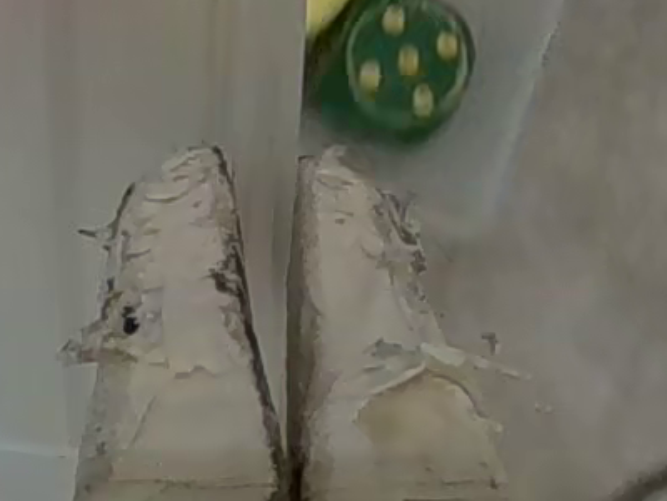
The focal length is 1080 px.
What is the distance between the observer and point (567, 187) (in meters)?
0.493

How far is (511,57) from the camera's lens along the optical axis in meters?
0.457

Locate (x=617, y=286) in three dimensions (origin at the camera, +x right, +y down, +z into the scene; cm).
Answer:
(12.3, 1.6, 50.3)

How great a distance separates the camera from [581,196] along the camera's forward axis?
0.495 m

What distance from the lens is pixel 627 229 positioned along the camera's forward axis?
19.80 inches

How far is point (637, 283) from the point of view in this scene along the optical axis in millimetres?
506

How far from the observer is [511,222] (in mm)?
485

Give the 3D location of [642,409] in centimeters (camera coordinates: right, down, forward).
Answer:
(13.5, 7.1, 50.9)

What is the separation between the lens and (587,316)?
1.637 feet

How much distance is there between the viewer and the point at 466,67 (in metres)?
0.432

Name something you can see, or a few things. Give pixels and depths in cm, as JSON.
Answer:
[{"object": "green die", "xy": [392, 62], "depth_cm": 41.7}]
